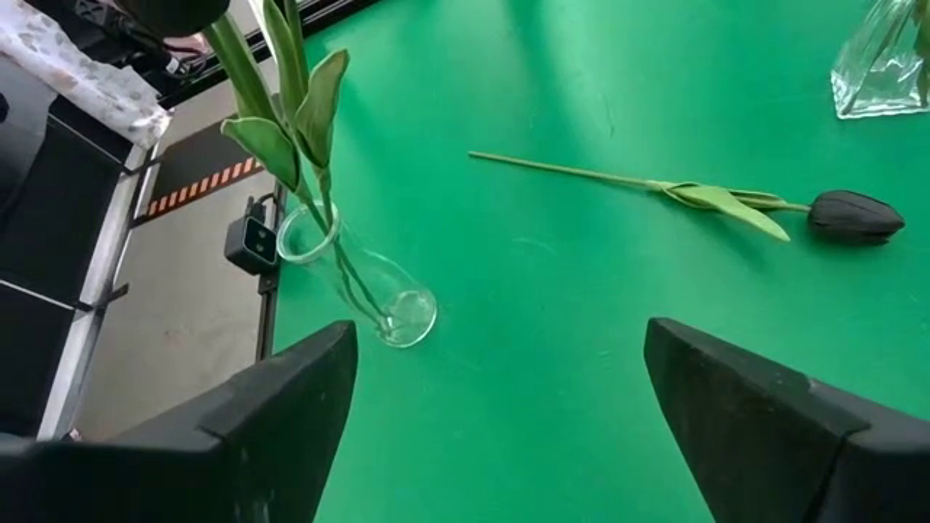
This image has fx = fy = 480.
> Can I get the width of the dark bud at x=850, y=218? Round it. Tell me briefly.
I'd estimate 3 cm.
> What is the distance between the camera and the dark bud at x=850, y=218? Round it. Tell me briefly.
Somewhere near 30 cm.
> which is nearer, the leaf at x=256, y=132 or the slim vase at x=393, y=304
Tell me briefly.
The leaf, it seems.
